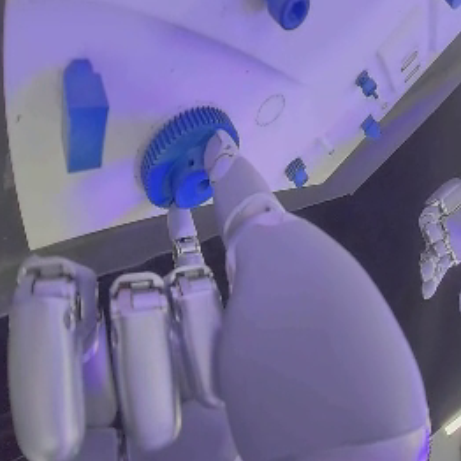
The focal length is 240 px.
Pulled directly away from the camera, would the blue gear lead the way ahead of the smooth blue cylinder located at 85,108?
Yes.
Which fits the blank to make this true, closer to or farther from: 'the blue gear is ___ the camera than the smooth blue cylinder located at 85,108'?
Farther from.
Starting from the middle of the photo, should the arm slide right or left to touch the smooth blue cylinder located at 85,108?
Left.
